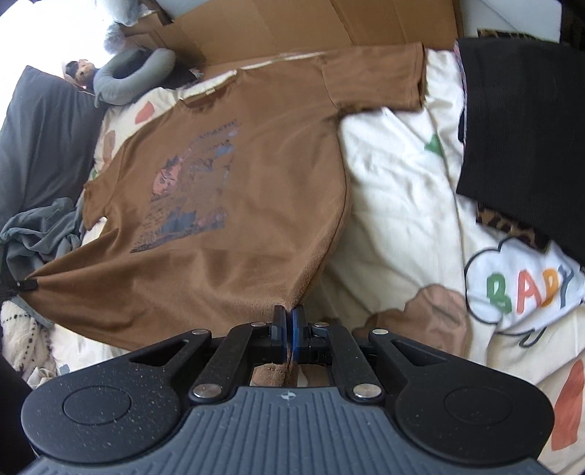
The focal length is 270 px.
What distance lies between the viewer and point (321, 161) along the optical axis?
342mm

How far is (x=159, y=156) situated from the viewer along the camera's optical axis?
1.715ft

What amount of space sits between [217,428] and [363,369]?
0.134 ft

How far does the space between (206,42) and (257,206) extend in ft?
2.026

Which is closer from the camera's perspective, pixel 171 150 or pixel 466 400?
pixel 466 400

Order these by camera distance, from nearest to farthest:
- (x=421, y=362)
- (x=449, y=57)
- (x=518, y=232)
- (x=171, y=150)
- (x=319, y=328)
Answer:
(x=421, y=362) < (x=319, y=328) < (x=518, y=232) < (x=449, y=57) < (x=171, y=150)

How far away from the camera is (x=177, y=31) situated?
1.805 feet

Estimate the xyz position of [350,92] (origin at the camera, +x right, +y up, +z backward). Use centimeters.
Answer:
(8.9, 24.2, -36.1)

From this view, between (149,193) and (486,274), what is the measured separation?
0.568m

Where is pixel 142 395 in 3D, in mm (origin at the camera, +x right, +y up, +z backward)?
(-35, -34, -50)

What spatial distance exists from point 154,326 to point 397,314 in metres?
0.252

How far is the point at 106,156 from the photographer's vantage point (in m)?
0.660

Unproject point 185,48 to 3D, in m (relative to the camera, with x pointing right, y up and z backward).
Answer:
(-0.331, 0.628, -0.620)

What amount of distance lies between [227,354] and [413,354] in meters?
0.057

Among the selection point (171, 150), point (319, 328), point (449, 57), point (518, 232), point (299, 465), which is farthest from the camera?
point (171, 150)

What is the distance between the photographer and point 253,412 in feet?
0.164

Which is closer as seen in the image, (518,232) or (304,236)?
(518,232)

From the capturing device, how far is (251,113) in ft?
1.453

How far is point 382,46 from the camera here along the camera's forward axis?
0.381 meters

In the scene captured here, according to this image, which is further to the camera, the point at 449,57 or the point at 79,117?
the point at 79,117

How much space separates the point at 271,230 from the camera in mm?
332

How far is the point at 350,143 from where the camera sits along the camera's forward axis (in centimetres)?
34.3

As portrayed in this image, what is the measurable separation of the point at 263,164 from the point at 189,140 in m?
0.226
